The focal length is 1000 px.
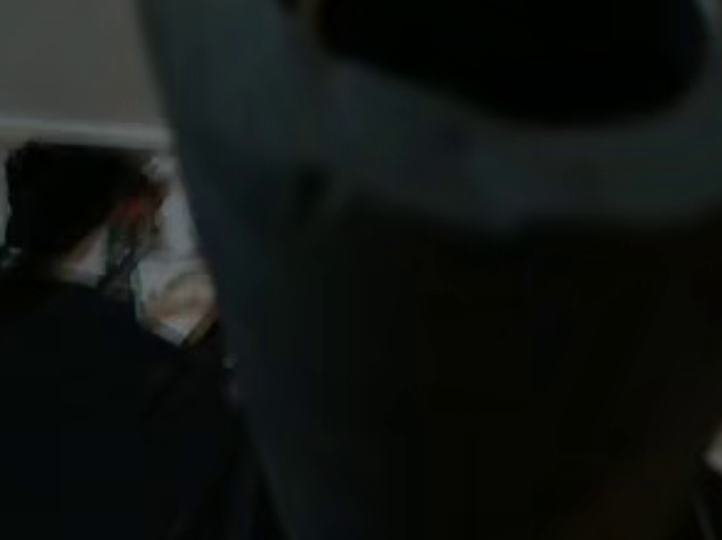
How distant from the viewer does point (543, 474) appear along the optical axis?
0.176 ft

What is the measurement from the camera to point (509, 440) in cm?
5.1

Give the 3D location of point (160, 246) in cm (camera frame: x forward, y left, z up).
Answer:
(99.9, 20.1, 2.4)

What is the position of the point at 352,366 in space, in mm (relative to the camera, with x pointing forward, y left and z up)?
(49, 0, -5)

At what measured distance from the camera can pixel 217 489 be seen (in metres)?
0.08

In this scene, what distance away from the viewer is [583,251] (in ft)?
0.14

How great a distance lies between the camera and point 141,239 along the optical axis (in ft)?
3.35

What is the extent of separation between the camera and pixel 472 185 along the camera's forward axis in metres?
0.04

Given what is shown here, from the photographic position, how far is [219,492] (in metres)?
0.07

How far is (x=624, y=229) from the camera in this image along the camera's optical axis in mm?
42

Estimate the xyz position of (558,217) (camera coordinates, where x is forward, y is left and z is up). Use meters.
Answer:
(0.042, -0.008, 0.002)

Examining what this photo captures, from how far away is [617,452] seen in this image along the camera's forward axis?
0.05 meters

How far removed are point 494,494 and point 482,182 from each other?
0.068 ft
